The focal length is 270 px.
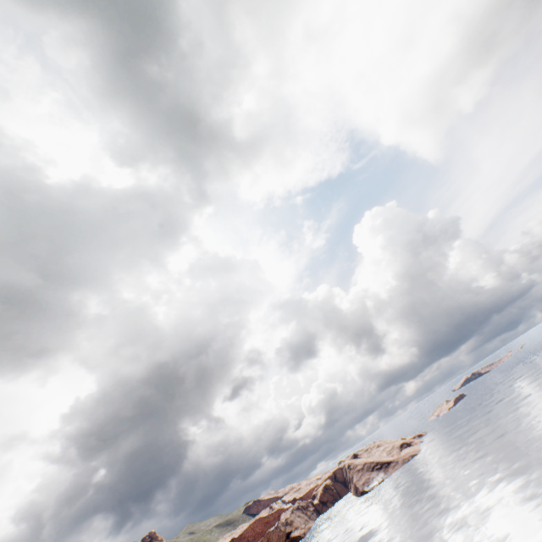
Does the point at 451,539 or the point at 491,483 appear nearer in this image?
the point at 451,539

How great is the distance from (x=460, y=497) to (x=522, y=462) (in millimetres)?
12837

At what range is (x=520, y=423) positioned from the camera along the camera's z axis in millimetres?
67312

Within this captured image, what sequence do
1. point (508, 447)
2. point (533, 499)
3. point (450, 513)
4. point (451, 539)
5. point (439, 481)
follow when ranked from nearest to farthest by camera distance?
point (533, 499) < point (451, 539) < point (450, 513) < point (508, 447) < point (439, 481)

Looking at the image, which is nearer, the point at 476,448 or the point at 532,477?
the point at 532,477

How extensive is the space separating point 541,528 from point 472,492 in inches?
877

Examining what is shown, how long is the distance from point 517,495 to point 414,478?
48018 mm

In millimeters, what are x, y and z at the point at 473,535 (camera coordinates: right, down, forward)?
(28815, 37598, 38500)

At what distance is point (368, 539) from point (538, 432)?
42973mm

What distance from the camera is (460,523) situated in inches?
1709

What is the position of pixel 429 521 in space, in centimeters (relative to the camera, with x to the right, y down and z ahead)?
(2957, 4660, 5047)

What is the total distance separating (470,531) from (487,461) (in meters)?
26.2

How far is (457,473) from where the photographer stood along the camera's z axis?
62.8 meters

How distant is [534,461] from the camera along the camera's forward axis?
4662 centimetres

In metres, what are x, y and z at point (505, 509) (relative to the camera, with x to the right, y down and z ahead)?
(34.13, 34.75, 39.50)

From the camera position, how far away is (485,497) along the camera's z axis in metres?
45.8

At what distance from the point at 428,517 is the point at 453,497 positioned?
20.9ft

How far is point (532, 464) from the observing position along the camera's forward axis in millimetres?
46094

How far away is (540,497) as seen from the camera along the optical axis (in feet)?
121

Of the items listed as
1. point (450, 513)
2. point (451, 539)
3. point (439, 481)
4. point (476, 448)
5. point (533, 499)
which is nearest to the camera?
point (533, 499)

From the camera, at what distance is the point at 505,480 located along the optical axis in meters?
46.8

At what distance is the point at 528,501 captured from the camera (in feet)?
124

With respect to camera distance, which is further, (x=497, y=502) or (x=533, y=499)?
(x=497, y=502)
